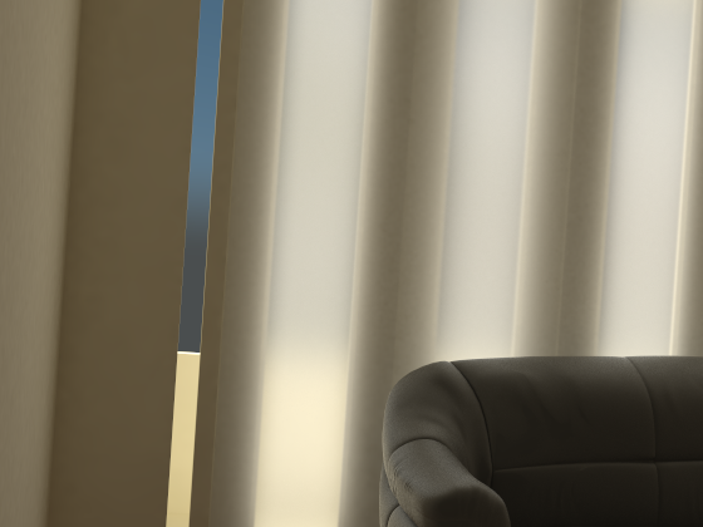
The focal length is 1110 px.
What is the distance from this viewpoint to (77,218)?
11.3ft

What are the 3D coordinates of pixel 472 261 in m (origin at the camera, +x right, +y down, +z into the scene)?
(0.39, -0.01, 3.60)

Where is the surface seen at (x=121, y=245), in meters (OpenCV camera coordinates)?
(-0.70, -0.05, 3.46)

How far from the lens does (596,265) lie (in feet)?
12.0

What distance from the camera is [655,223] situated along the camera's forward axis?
3.69m

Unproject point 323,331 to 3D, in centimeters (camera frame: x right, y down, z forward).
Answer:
(-9, 22, 353)

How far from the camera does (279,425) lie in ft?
11.5

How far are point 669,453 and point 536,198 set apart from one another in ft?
3.05

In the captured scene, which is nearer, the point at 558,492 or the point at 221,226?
the point at 558,492

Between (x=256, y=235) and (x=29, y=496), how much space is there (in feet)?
3.41

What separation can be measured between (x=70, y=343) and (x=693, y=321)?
6.66ft

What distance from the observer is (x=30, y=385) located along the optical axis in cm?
282

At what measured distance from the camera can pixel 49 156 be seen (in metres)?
2.90

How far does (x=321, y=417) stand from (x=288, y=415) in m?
0.11

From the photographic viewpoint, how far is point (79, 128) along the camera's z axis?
3439 millimetres

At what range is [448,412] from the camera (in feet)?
10.6

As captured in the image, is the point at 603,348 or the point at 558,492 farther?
the point at 603,348

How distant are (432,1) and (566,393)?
1.32m

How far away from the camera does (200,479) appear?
3.49m

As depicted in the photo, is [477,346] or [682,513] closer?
[682,513]

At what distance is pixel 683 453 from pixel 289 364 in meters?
1.24
